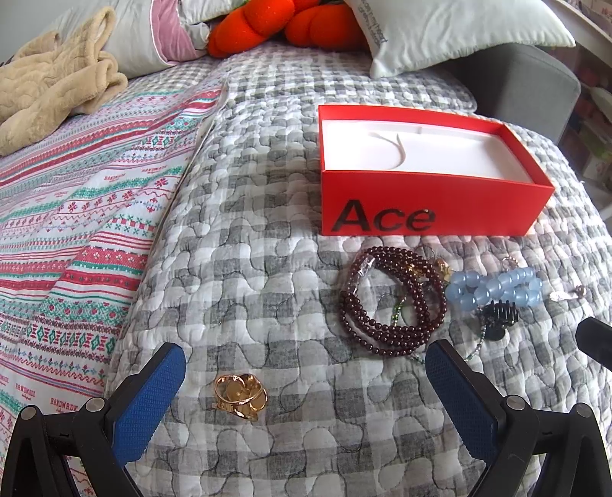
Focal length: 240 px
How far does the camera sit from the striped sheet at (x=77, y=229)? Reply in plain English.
The striped sheet at (x=77, y=229) has a depth from the camera of 11.3 inches.
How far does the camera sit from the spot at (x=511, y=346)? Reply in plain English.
The spot at (x=511, y=346) has a depth from the camera of 5.6 inches.
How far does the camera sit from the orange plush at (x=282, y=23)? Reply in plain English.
The orange plush at (x=282, y=23) has a depth from the camera of 20.4 inches.
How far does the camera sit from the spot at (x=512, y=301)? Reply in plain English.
The spot at (x=512, y=301) has a depth from the camera of 6.0 inches.
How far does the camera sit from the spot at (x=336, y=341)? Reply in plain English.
The spot at (x=336, y=341) has a depth from the camera of 6.0 inches.
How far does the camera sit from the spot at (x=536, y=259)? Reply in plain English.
The spot at (x=536, y=259) has a depth from the camera of 7.0 inches.
